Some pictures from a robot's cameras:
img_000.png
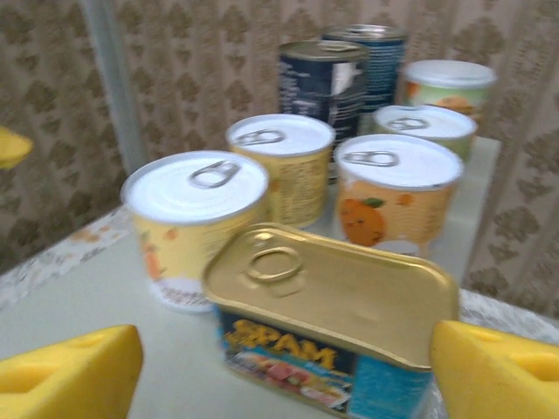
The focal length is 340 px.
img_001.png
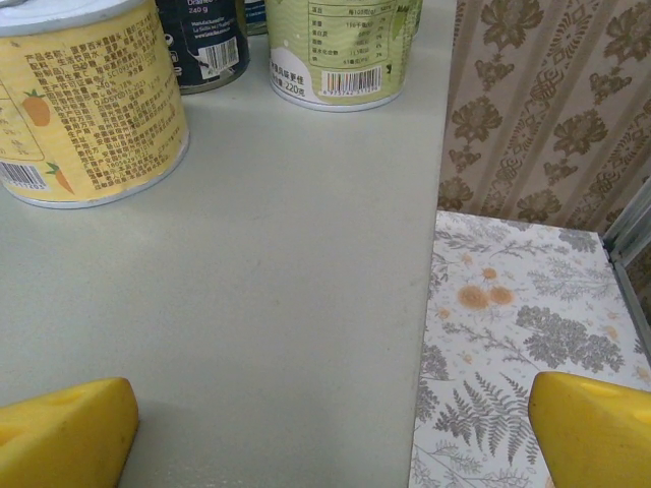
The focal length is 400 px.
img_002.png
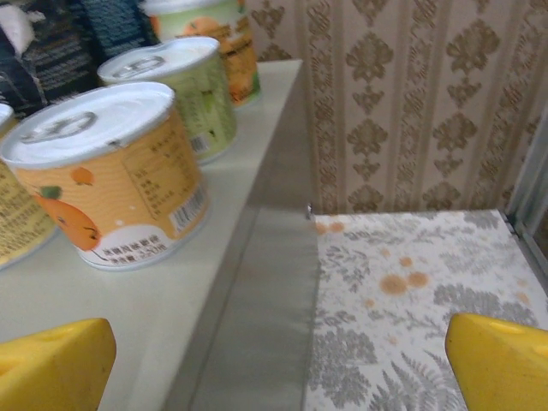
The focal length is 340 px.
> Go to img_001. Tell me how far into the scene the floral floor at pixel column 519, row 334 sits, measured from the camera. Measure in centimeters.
51.1
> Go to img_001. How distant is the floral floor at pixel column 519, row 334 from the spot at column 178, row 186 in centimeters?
49.0
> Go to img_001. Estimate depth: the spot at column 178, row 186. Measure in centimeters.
15.5
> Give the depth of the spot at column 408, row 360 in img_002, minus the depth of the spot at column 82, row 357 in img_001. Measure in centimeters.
33.5
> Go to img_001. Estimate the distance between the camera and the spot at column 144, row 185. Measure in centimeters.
15.3
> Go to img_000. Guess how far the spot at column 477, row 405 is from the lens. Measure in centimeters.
7.2
